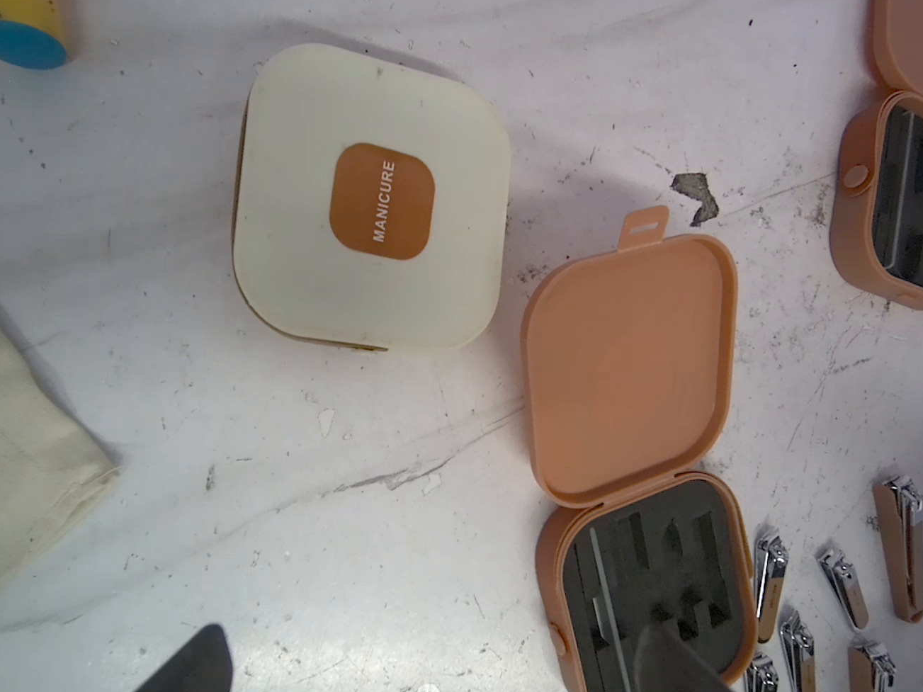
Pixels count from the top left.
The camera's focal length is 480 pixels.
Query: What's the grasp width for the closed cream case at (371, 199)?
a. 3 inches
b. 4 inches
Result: b
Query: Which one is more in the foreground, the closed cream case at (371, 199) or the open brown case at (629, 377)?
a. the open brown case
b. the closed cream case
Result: b
